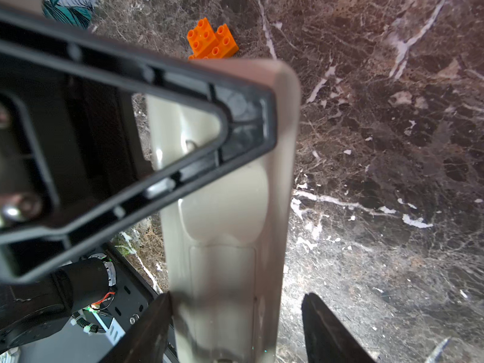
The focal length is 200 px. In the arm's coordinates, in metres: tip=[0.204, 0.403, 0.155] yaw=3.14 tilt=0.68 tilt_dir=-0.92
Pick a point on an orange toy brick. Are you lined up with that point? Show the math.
Orange toy brick: at (213, 41)
Going straight down, the gripper lands at: (290, 244)
Offset right in the picture ≈ -0.078 m
Offset up in the picture ≈ 0.220 m
Picture right, in the arm's axes = (cos(yaw), sin(yaw)) = (cos(3.14), sin(3.14)) = (-1.000, 0.002)
Picture up, in the arm's axes = (-sin(yaw), cos(yaw)) = (-0.002, -1.000)
Move = offset right × picture right + offset up × picture up = -0.078 × (-1.000, 0.002) + 0.220 × (-0.002, -1.000) = (0.078, -0.220) m
Goal = tip + move = (0.204, 0.403) + (0.078, -0.220) = (0.282, 0.183) m
Distance to move = √(0.078² + (-0.220)²) = 0.233 m
Lined up (within 0.02 m)? 0.233 ≥ 0.02, so no
